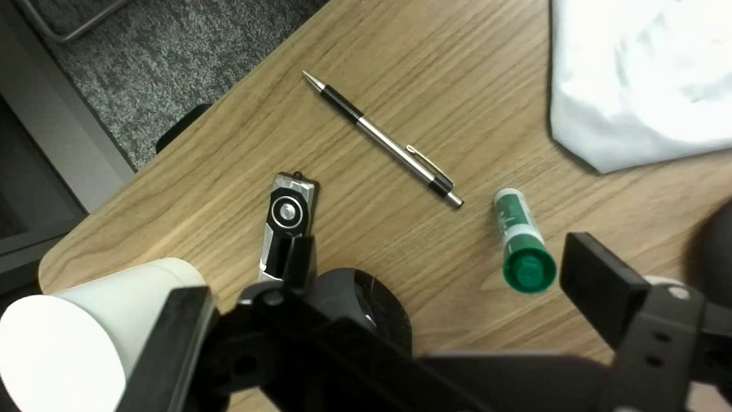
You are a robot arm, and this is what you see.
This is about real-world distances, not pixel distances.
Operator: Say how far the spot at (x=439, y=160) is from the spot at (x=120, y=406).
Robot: Roughly 0.242 m.
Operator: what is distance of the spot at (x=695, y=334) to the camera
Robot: Roughly 0.096 m.
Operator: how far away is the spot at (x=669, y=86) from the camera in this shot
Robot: Roughly 0.248 m.
